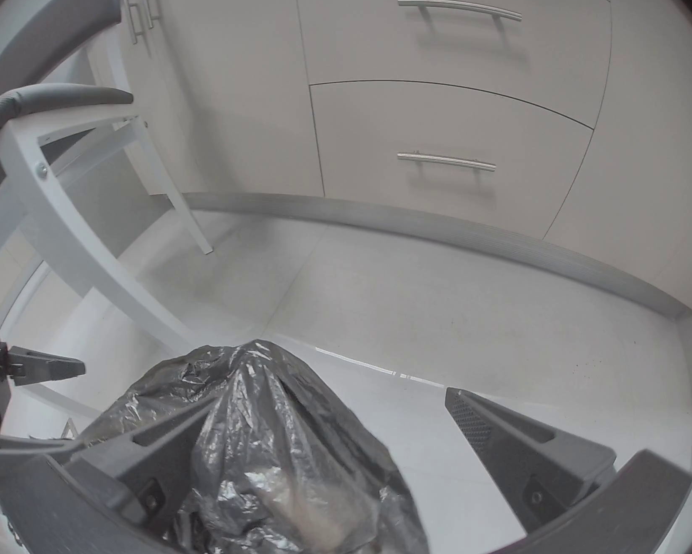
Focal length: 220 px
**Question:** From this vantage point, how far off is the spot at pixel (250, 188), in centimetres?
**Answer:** 50.3

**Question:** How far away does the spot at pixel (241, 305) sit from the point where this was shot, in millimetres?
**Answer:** 420

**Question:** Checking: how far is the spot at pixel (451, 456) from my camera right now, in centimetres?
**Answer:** 22.9

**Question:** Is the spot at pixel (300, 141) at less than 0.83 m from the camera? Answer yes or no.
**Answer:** Yes.

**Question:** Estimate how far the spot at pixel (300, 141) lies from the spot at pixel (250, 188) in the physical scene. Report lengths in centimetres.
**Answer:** 20.5

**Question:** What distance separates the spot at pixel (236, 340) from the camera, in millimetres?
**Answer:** 374

